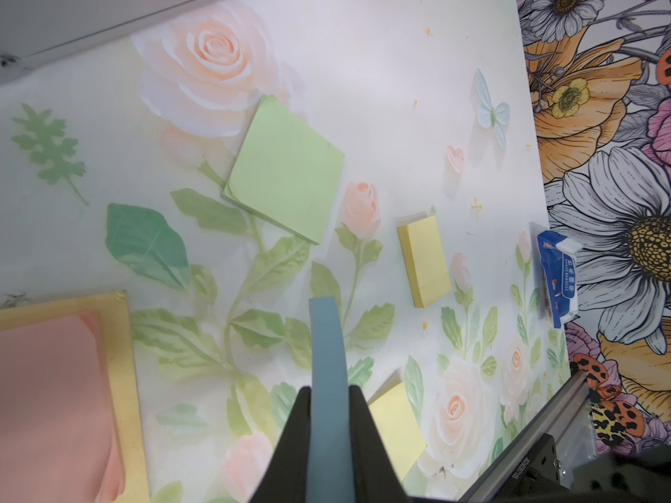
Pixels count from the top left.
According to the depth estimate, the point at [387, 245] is 26.8 centimeters from the camera.
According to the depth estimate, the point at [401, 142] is 29.4 centimeters from the camera.
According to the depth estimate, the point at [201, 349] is 16.7 centimeters from the camera.
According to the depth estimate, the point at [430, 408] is 28.3 centimeters from the camera.
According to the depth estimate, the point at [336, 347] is 10.3 centimeters from the camera.
